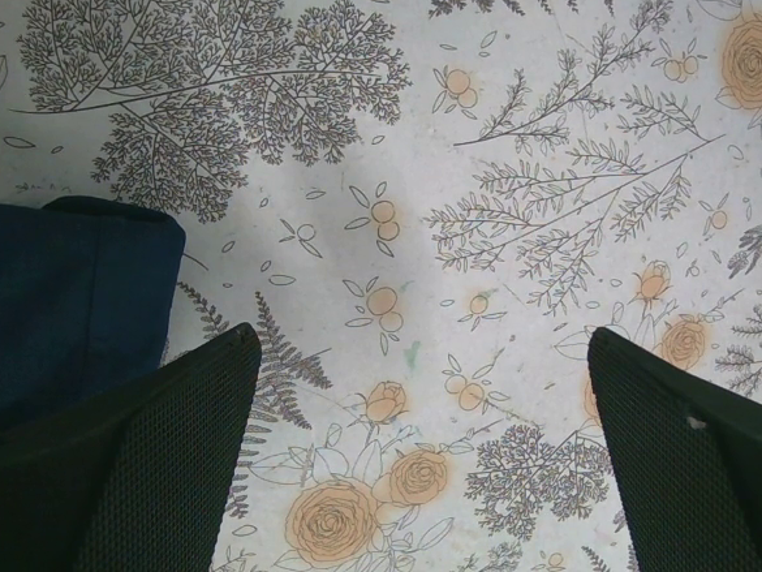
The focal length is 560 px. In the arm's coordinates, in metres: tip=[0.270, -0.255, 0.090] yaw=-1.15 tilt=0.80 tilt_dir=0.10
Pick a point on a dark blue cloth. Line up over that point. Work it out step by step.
Dark blue cloth: pixel (26, 292)
Spot straight below the gripper: (364, 286)
Error right in the image ~ -0.111 m
Error up in the image ~ 0.007 m
Image right, in the arm's axes = (cos(yaw), sin(yaw)) = (cos(-1.15), sin(-1.15)) = (0.408, -0.913)
Image up, in the arm's axes = (-sin(yaw), cos(yaw)) = (0.913, 0.408)
Move = error right * image right + error up * image up = -0.111 * (0.408, -0.913) + 0.007 * (0.913, 0.408) = (-0.039, 0.104) m
Goal = tip + move = (0.270, -0.255) + (-0.039, 0.104) = (0.231, -0.151) m
Distance to move = sqrt((-0.039)**2 + 0.104**2) = 0.111 m
Lined up before moving (within 0.02 m)? 0.111 >= 0.02, so no
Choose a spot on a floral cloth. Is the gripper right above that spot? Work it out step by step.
Floral cloth: pixel (486, 149)
Spot straight below the gripper: (364, 286)
Error right in the image ~ 0.052 m
Error up in the image ~ 0.056 m
Image right, in the arm's axes = (cos(yaw), sin(yaw)) = (cos(-1.15), sin(-1.15)) = (0.408, -0.913)
Image up, in the arm's axes = (-sin(yaw), cos(yaw)) = (0.913, 0.408)
Move = error right * image right + error up * image up = 0.052 * (0.408, -0.913) + 0.056 * (0.913, 0.408) = (0.072, -0.025) m
Goal = tip + move = (0.270, -0.255) + (0.072, -0.025) = (0.342, -0.280) m
Distance to move = sqrt(0.072**2 + (-0.025)**2) = 0.076 m
Lined up (within 0.02 m)? 0.076 >= 0.02, so no
